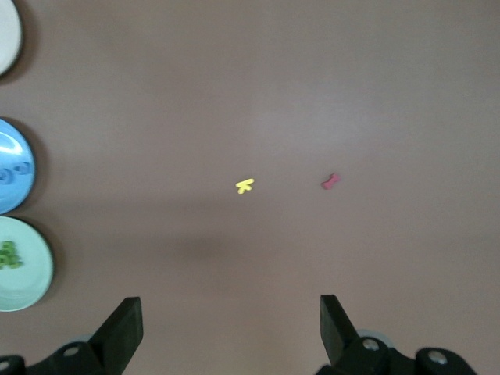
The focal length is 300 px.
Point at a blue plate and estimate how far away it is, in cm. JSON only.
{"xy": [16, 155], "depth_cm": 59.3}
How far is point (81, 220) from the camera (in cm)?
61.3
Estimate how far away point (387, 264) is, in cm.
60.6
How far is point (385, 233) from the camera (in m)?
0.599
